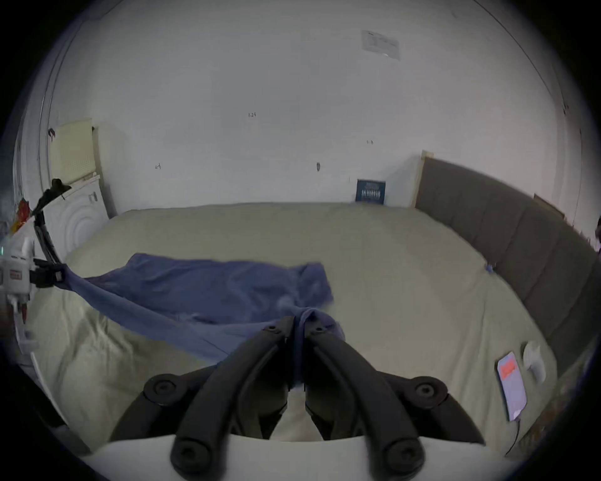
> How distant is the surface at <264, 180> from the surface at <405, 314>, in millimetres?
866mm.
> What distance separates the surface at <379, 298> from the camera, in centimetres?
34.5cm.
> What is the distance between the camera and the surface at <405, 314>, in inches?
11.8in.
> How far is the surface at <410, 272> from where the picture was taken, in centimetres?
40.6cm.
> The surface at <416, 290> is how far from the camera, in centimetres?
35.0cm.
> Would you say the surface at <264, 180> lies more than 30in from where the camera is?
Yes.
